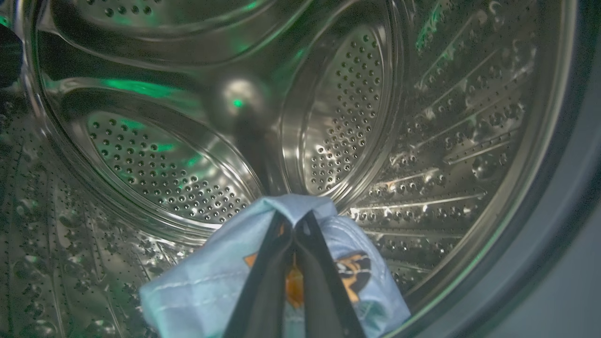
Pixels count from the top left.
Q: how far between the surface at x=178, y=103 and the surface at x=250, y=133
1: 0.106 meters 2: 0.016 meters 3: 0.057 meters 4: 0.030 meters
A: 1
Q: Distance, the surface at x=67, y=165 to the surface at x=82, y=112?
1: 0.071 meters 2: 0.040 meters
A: 1
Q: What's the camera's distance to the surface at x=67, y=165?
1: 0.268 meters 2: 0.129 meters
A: 1
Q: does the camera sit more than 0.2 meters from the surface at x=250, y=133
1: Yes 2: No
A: 1
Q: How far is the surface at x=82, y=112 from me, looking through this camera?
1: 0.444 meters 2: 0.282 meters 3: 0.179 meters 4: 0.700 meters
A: 2
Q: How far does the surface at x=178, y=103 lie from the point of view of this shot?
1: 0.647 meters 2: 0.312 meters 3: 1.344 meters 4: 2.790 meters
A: 2
